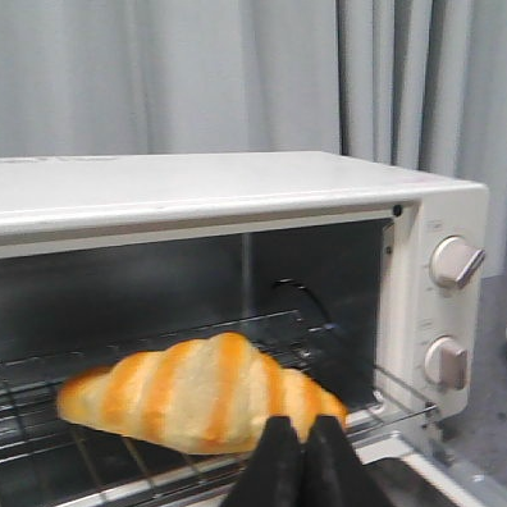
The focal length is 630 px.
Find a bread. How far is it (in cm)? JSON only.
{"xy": [200, 396], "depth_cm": 32.8}
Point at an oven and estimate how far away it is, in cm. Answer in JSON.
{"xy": [291, 275], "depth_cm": 51.3}
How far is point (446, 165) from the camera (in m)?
0.78
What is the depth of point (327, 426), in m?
0.10
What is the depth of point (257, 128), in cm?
66.6
